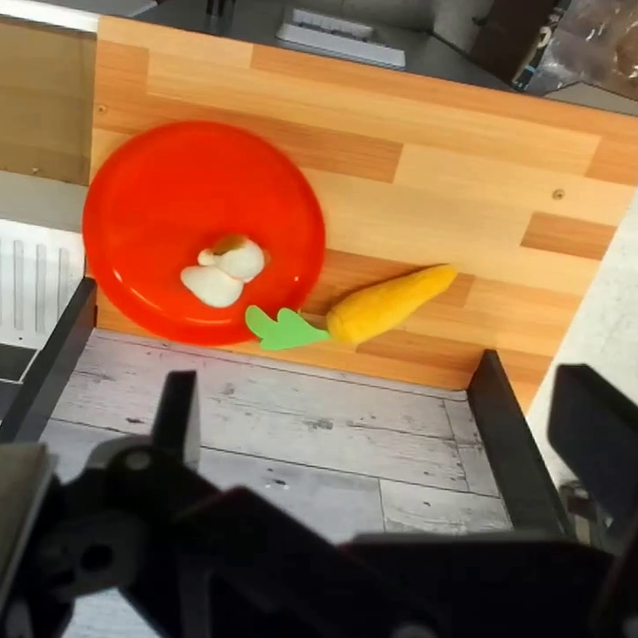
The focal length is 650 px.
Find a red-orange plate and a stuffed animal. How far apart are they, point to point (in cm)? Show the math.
Red-orange plate: pixel (162, 191), depth ~ 48.7 cm
Stuffed animal: pixel (214, 286), depth ~ 48.8 cm
Difference across the image ~ 8.1 cm
Depth difference = 48.8 - 48.7 = 0.1 cm
Total distance = sqrt(difference across the image**2 + depth difference**2) = sqrt(8.1**2 + 0.1**2) = 8.1 cm
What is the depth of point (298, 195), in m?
0.477
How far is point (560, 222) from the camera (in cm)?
48.0
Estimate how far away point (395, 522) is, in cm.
42.9
